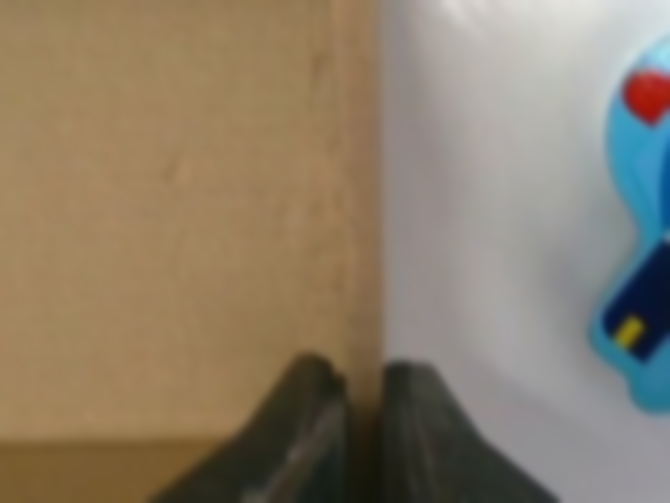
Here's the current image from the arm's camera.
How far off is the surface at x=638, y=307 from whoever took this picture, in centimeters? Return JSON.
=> {"estimate_cm": 15.2}
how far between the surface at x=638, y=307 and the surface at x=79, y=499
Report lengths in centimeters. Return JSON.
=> {"estimate_cm": 10.4}
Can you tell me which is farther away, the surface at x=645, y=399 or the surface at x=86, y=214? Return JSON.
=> {"estimate": "surface at x=86, y=214"}
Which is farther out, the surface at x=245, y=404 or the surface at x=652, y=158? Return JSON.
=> {"estimate": "surface at x=245, y=404"}
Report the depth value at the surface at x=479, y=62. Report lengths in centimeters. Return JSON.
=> {"estimate_cm": 16.6}
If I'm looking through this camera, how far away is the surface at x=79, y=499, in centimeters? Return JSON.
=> {"estimate_cm": 16.9}
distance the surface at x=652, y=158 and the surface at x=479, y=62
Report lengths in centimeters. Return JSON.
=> {"estimate_cm": 3.6}
